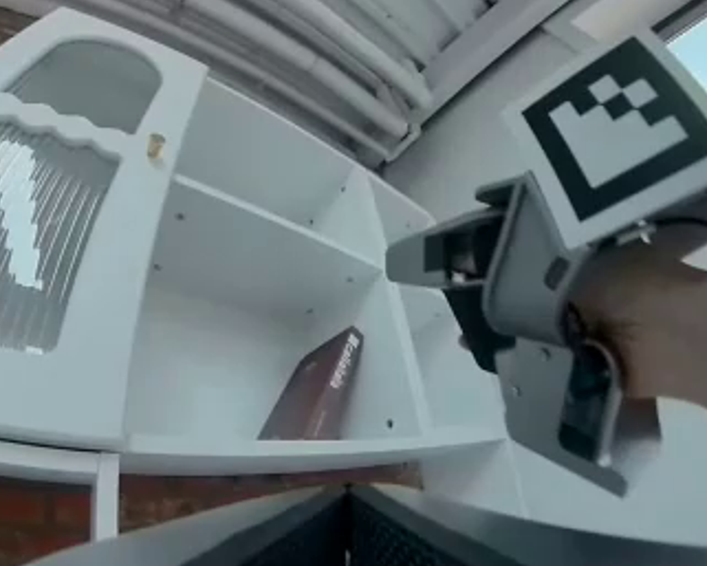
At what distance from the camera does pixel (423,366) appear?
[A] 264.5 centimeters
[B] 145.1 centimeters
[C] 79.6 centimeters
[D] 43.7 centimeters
C
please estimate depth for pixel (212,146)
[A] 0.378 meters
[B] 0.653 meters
B
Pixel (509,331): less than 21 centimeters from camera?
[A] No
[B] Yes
B
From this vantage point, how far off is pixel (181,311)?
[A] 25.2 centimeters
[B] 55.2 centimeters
B
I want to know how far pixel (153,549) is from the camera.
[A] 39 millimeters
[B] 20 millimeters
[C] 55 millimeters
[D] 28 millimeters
C
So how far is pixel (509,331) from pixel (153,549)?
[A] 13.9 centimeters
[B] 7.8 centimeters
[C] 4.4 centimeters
A
